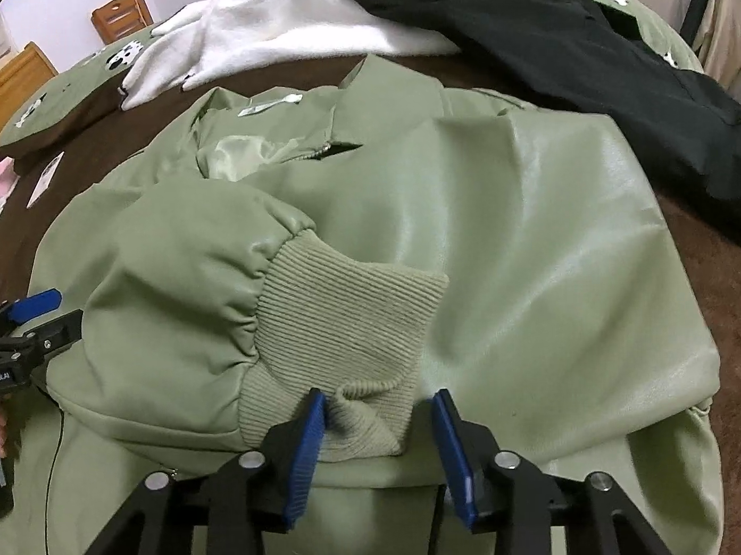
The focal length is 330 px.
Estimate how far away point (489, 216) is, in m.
0.142
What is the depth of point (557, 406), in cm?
10.9
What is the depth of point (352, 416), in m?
0.107
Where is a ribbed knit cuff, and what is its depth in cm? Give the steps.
Pixel: (347, 311)
Opposite edges: (256, 330), (417, 374)
Size in the image = √((417 − 256)² + (374 − 330)²) = 167 px
Physical size ≈ 5.9 cm
Distance from the camera = focal length × physical size / size in the image = 330 × 5.9 / 167 = 11.7 cm
